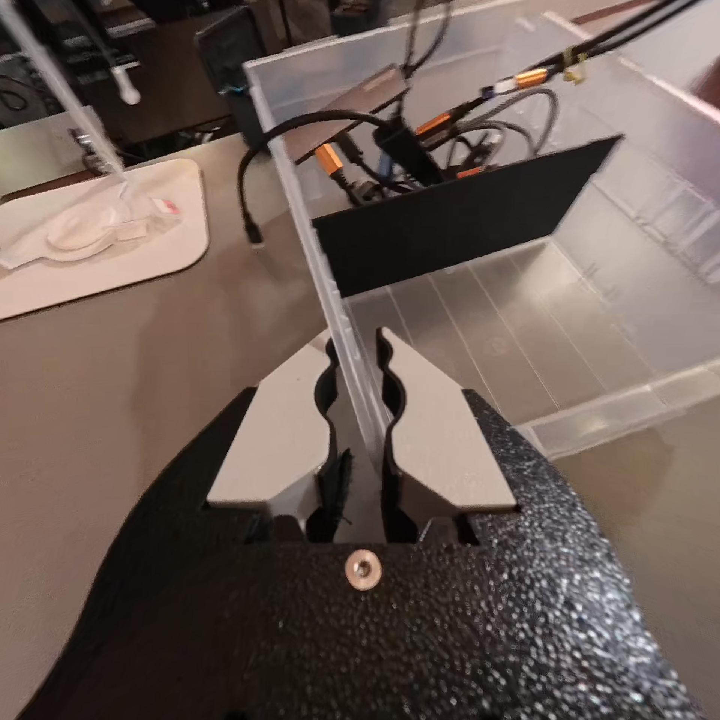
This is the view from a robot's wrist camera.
Measured from the camera, is the spot at (608, 402) farther than the spot at (106, 344)? -> Nope
the depth at the spot at (189, 510) (cm)? Tell me briefly. -> Depth: 6.2 cm.
What's the camera depth reading for the spot at (41, 361) (cm)? Tell me briefly. -> It's 23.8 cm away.
Find the distance between the spot at (44, 662) and the camera. Answer in cm. Tell me briefly. -> Somewhere near 15.7 cm.
